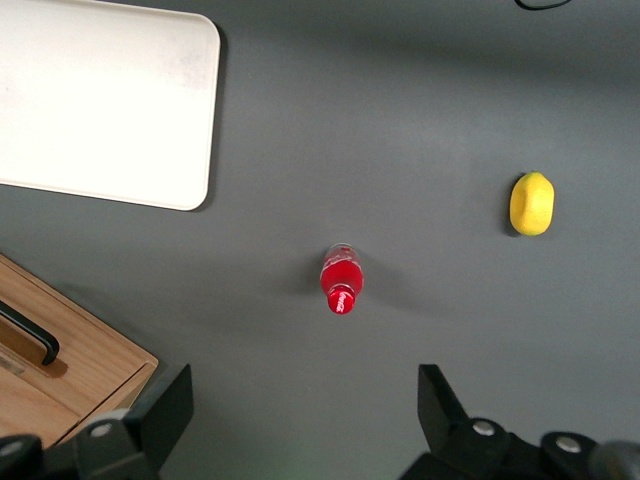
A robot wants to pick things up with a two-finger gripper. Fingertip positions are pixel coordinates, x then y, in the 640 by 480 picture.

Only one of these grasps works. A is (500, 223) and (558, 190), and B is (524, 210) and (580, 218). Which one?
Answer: A

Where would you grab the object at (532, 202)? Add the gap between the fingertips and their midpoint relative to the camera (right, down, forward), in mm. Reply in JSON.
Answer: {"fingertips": [[500, 198], [559, 205]], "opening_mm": 81, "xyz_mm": [281, -52, 524]}

